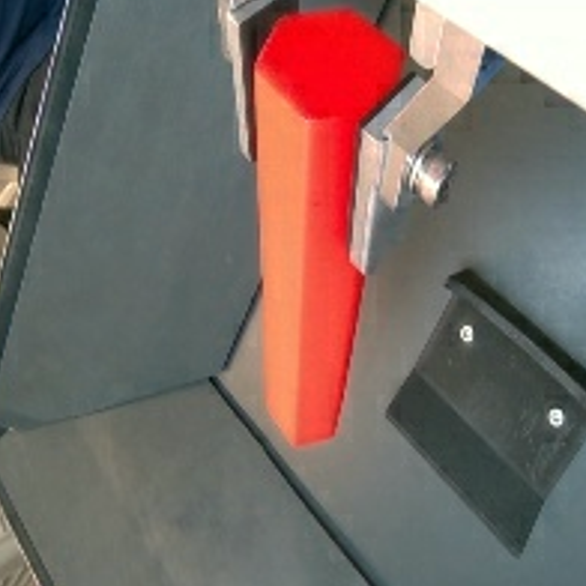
So how far is the spot at pixel (22, 52) from the spot at pixel (156, 222)? [centimetres] Format: JSON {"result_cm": 45.2}
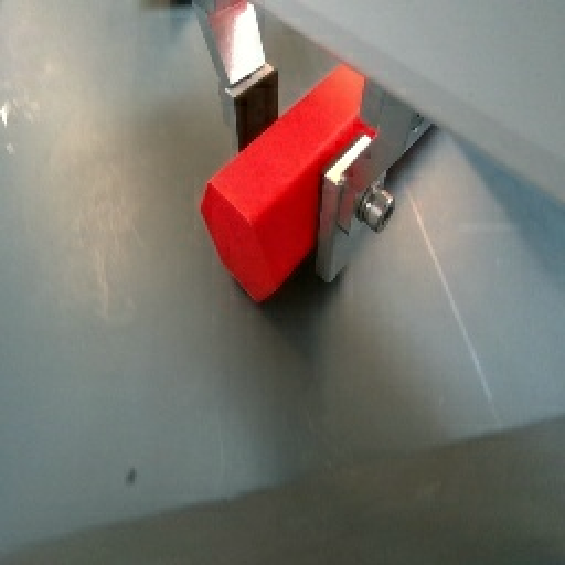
So how far is the spot at pixel (32, 173) from the spot at pixel (292, 96)? [centimetres] Format: JSON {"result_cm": 14.3}
